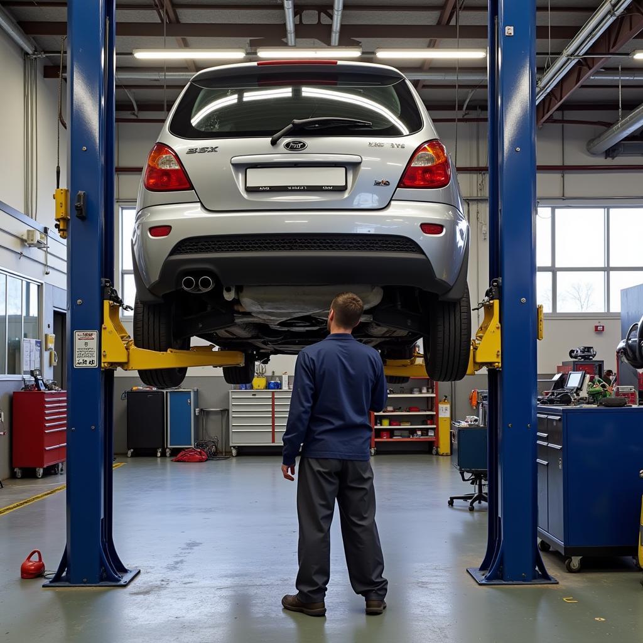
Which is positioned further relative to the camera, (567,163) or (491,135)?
(567,163)

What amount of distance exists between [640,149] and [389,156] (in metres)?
11.2

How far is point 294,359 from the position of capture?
490 inches

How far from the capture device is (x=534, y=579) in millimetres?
3770

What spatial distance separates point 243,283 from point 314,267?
31cm

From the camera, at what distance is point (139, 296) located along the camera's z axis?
3213 mm

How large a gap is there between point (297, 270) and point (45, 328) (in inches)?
321

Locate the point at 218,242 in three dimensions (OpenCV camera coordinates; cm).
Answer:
(-41, -32, 290)

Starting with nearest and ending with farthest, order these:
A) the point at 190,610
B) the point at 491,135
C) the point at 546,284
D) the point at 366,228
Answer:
the point at 366,228
the point at 190,610
the point at 491,135
the point at 546,284

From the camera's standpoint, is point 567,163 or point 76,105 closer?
point 76,105

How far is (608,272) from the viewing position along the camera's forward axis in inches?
497

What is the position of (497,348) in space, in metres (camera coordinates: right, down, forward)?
(0.91, 0.14, 3.72)

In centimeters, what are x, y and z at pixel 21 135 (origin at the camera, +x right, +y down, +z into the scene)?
(-412, -255, 987)

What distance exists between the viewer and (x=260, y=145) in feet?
9.74

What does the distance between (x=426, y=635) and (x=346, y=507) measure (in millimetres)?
619

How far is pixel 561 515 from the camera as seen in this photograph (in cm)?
438

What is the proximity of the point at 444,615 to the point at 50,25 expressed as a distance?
9082mm

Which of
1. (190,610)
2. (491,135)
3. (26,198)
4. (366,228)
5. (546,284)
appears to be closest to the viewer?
(366,228)

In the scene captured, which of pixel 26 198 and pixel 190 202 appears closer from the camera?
pixel 190 202

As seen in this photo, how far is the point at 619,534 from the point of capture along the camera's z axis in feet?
14.1

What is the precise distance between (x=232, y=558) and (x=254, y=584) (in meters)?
0.67

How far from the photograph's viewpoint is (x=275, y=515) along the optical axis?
6062 millimetres

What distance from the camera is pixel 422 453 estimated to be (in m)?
12.0
